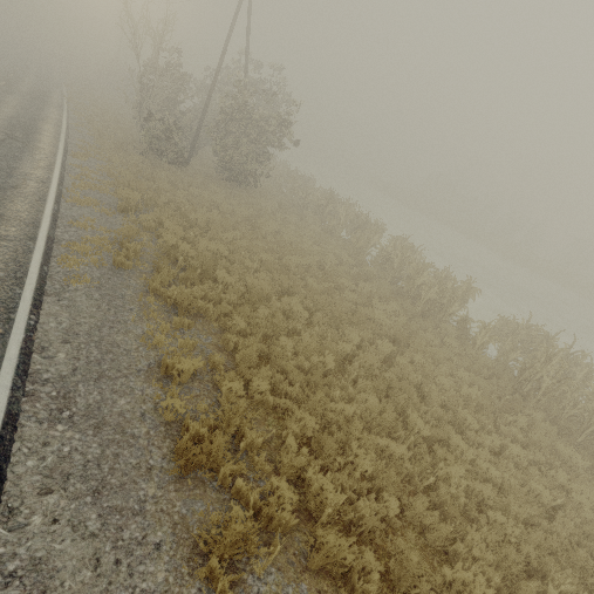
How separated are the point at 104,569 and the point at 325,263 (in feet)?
45.5

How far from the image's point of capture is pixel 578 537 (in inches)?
273

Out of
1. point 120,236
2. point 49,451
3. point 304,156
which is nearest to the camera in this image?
point 49,451

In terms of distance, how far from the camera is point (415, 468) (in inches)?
275

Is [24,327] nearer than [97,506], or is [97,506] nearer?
[97,506]

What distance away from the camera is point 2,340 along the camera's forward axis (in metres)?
5.69

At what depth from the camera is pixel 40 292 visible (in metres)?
7.17

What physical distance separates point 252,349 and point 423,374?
4860mm

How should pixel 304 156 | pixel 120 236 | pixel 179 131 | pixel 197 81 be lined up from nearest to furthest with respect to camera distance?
pixel 120 236
pixel 179 131
pixel 197 81
pixel 304 156

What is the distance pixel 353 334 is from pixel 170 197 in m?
10.1

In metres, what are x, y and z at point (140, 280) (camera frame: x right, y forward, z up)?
(-3.95, 9.19, 0.42)

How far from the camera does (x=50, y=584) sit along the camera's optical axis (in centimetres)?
357

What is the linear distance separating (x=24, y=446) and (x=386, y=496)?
527cm

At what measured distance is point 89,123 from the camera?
76.8 feet

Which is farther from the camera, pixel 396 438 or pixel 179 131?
pixel 179 131

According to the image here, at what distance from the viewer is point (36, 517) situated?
13.1 feet

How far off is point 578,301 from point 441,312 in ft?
93.2

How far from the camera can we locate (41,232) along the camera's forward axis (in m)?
9.06

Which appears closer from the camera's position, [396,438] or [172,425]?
[172,425]
